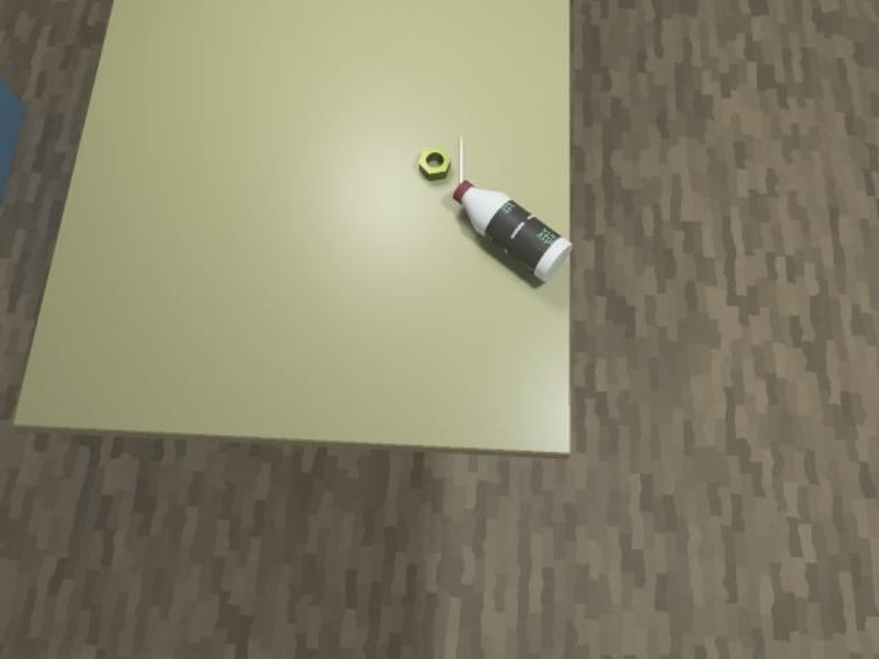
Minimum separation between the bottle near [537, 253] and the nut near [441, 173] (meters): 0.036 m
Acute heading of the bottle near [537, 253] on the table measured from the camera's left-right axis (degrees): 41°
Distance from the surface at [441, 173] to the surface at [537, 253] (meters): 0.186 m
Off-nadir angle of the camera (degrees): 21°
